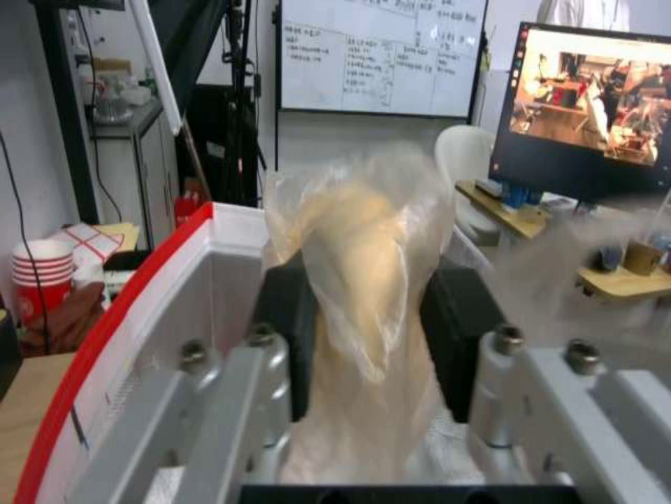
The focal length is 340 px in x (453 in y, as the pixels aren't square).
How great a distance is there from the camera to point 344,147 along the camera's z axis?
2.758 m

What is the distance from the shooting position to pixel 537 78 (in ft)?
3.633

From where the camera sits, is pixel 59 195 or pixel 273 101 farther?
pixel 273 101

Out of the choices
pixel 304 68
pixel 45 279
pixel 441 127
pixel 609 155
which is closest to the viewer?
pixel 45 279

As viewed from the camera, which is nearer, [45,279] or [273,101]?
[45,279]

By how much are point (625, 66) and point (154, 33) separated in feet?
4.397

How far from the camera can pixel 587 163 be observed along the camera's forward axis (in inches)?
44.29

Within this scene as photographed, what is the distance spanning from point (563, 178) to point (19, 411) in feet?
4.796

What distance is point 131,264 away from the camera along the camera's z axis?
3.317ft

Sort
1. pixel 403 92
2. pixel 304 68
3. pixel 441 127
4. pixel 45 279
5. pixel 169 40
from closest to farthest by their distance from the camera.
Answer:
pixel 45 279
pixel 169 40
pixel 304 68
pixel 403 92
pixel 441 127

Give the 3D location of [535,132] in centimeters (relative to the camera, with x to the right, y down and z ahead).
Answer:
(67.5, -30.7, 115.9)

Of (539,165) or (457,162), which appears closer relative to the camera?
(539,165)

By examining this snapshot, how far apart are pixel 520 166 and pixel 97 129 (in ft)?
5.504

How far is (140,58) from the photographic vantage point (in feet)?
7.320

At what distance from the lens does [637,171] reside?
3.532 ft

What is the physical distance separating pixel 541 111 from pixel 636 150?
28.8 centimetres

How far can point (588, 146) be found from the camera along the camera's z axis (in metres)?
1.110

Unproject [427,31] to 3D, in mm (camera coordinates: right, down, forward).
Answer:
(643, -1179, 2423)

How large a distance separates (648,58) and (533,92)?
0.956 ft

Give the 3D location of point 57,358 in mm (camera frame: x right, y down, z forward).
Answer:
(-477, 135, 578)

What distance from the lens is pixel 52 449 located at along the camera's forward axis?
0.121 m

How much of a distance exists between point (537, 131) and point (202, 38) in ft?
3.638

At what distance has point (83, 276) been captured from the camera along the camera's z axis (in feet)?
3.068
